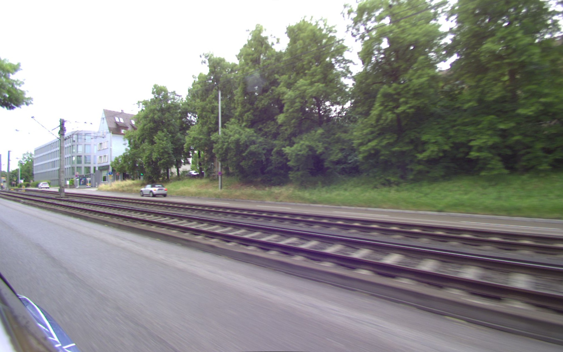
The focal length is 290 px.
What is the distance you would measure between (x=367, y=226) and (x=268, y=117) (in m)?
20.5

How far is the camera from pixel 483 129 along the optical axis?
17040 mm

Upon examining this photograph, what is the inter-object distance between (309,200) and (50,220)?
48.6 feet

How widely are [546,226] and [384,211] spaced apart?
7.23 m

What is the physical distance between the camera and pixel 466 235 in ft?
26.8

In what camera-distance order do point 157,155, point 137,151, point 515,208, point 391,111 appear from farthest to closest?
point 137,151
point 157,155
point 391,111
point 515,208

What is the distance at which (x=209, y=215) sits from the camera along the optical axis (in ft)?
44.6

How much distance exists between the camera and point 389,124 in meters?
19.3

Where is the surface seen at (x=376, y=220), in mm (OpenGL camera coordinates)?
(4142, -1835, -12217)

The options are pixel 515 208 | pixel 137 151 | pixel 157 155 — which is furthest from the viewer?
pixel 137 151

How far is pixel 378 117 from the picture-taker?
1947 centimetres

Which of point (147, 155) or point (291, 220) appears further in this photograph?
point (147, 155)

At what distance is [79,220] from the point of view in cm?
1177

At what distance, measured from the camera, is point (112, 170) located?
173ft

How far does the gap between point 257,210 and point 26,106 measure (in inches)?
437

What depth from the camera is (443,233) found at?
8478 millimetres

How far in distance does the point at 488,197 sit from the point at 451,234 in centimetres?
923

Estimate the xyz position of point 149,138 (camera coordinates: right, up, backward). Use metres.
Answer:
(-18.83, 5.24, -43.19)

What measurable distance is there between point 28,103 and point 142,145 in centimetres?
3951

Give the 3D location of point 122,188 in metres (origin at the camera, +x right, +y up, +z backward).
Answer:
(-25.17, -2.15, -47.65)

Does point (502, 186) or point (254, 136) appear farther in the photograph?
point (254, 136)

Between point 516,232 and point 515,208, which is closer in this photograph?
point 516,232

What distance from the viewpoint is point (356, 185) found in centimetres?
2243
